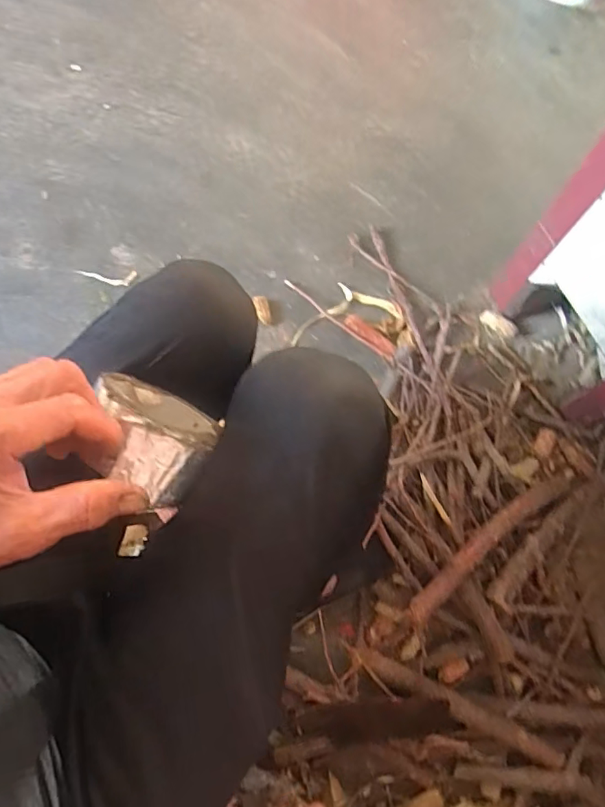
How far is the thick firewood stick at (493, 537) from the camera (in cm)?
76.8
